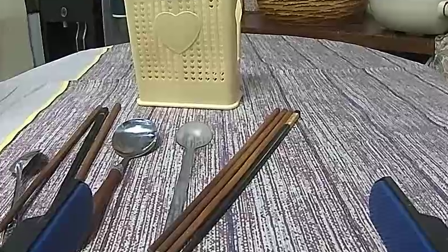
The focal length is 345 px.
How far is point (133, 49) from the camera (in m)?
0.41
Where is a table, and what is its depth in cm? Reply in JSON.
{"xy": [341, 114], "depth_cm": 39.0}
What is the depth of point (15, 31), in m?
1.04
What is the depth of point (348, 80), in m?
0.50
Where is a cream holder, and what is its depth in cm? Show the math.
Pixel: (184, 52)
Opposite edges: (130, 43), (239, 43)
Span in the image = 239 - 130 = 109 px
Physical span ≈ 13.5 cm
Depth = focal length · physical span / span in the image = 345 · 13.5 / 109 = 42.7 cm
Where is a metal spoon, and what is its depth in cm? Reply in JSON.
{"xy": [188, 158], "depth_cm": 30.8}
